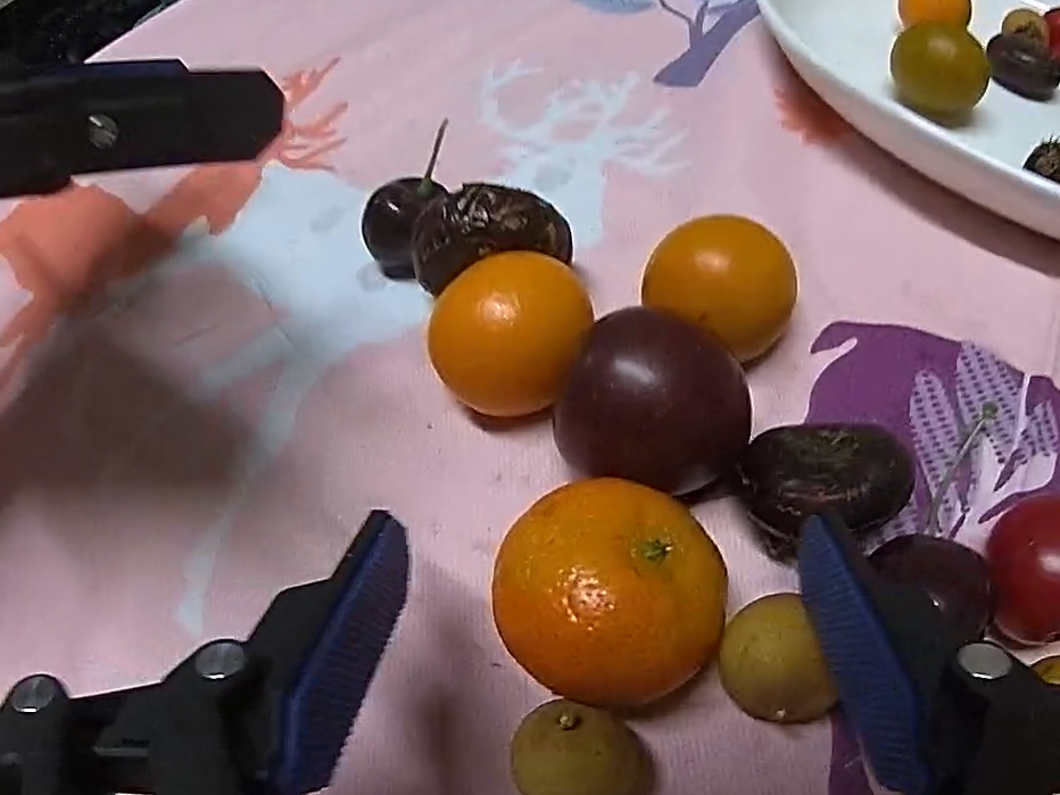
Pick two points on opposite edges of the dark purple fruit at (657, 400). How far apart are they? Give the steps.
Real span: about 3.7 cm
Edge pixels: (567, 381), (750, 420)
Apparent span = sqrt((750 - 567)^2 + (420 - 381)^2) = 187 px
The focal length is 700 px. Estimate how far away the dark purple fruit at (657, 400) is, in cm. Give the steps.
Depth = focal length * real span / apparent span = 700 * 3.7 / 187 = 13.9 cm
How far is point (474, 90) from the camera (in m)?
0.267
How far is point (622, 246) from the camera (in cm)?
20.5
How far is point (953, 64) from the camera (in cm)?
21.5
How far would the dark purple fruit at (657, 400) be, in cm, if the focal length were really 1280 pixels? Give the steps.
Depth = focal length * real span / apparent span = 1280 * 3.7 / 187 = 25.3 cm
